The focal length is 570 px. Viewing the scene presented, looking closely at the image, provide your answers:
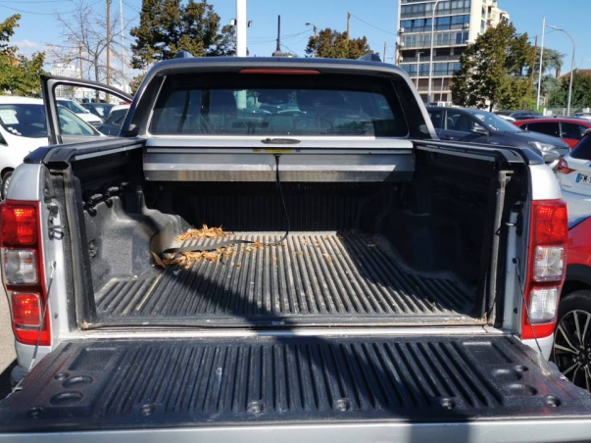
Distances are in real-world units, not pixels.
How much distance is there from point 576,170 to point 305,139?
201 inches

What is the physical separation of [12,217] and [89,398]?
2.68ft

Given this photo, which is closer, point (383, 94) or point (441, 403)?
point (441, 403)

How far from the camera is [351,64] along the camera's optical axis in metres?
3.70

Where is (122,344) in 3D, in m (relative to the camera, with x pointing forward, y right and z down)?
(2.44, -0.75, 0.53)

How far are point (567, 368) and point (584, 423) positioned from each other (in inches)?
72.7

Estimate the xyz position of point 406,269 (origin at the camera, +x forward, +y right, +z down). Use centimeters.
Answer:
(367, 72, 31)

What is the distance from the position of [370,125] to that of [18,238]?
99.8 inches

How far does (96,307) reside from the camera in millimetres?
2768

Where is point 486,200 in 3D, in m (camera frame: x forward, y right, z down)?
(2.76, 0.93, -0.10)

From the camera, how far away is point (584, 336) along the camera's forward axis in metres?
3.49

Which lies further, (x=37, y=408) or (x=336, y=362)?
(x=336, y=362)

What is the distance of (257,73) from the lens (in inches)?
148

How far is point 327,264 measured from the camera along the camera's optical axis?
380cm

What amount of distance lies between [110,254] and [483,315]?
2.05 meters

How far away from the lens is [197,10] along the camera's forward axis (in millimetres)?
31455

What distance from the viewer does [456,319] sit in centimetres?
266

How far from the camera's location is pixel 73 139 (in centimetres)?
397

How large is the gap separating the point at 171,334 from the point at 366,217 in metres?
2.38

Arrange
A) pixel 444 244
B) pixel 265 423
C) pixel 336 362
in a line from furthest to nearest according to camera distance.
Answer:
pixel 444 244 → pixel 336 362 → pixel 265 423

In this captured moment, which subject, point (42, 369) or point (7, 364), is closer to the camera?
point (42, 369)

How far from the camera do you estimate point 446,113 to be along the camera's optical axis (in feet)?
47.8

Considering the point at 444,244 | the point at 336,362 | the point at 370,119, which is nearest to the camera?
the point at 336,362
